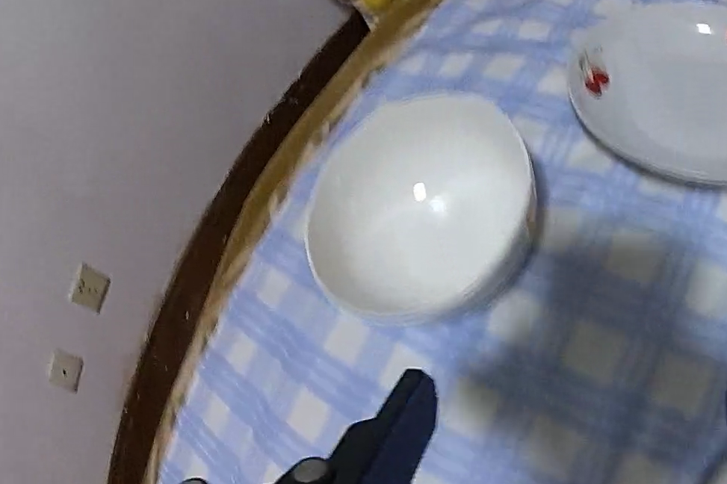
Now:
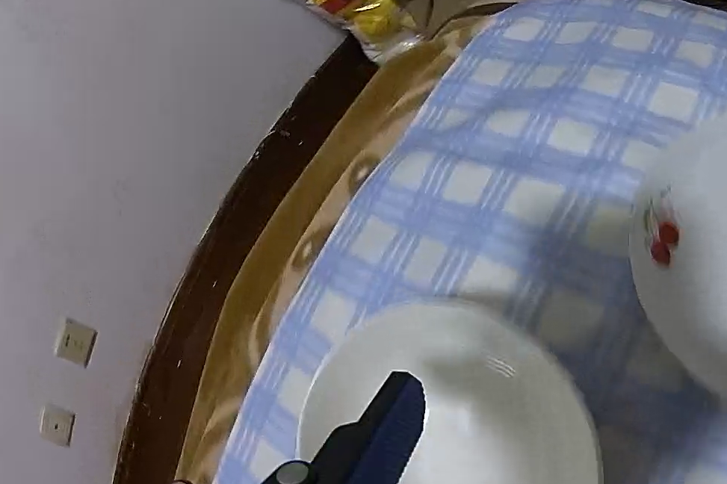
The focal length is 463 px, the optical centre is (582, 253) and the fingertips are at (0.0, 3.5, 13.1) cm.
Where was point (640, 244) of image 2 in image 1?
[576, 79]
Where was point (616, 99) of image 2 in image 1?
[569, 6]
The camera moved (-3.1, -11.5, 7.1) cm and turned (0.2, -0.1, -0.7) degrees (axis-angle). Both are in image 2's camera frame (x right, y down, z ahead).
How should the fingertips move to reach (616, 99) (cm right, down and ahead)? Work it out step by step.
In image 1: (569, 6)
Lens distortion: too large to triangulate
Depth by eye ≈ 30.1 cm
Right of the camera ≈ 2.3 cm
Down from the camera ≈ -10.5 cm
Offset = (right, down, depth) - fingertips = (2.3, -10.5, 30.1) - (0.0, 3.5, 13.1) = (2.3, -14.0, 17.0) cm
Is that point where the fingertips would close? no
